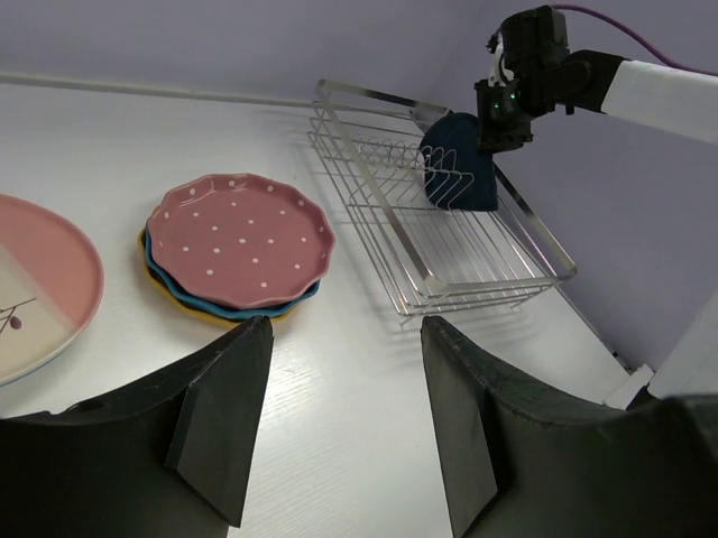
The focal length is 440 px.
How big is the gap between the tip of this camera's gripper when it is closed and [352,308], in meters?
0.403

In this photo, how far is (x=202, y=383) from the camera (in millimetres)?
88

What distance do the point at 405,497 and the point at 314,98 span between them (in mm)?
727

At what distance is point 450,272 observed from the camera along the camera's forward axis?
0.696 metres

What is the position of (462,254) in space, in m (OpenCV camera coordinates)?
(0.171, -0.035, 0.746)

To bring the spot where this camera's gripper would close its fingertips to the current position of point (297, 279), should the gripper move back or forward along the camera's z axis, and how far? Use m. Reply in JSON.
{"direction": "forward", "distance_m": 0.319}

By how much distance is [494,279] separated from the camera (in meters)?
0.743

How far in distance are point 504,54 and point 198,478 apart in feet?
1.997

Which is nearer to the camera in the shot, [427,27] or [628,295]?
[628,295]

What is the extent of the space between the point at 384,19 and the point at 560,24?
0.374 m

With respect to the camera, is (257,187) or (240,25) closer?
(257,187)

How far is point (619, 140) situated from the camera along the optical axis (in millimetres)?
742

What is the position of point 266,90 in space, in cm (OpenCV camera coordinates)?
(-17.3, -33.4, 78.8)

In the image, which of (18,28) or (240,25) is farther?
(240,25)

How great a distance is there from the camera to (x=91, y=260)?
16.07 inches

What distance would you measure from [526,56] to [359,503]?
536 mm

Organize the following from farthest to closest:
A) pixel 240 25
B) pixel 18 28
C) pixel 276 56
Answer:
pixel 276 56 > pixel 240 25 > pixel 18 28

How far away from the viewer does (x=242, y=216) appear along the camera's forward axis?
1.650 feet

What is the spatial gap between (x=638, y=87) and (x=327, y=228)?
0.359 meters

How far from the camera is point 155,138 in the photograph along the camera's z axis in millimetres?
587

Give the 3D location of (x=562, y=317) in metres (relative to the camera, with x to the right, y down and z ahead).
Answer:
(0.351, 0.074, 0.765)

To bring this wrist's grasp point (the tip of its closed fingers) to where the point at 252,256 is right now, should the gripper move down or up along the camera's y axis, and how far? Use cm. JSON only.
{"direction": "up", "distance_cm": 3.7}

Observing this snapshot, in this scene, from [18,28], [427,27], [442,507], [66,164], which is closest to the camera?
[442,507]

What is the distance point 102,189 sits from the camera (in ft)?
1.620

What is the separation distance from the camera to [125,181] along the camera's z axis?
0.517 metres

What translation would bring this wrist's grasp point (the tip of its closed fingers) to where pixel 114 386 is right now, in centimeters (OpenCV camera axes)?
(-20.5, 7.8, 22.2)

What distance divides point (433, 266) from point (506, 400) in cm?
62.0
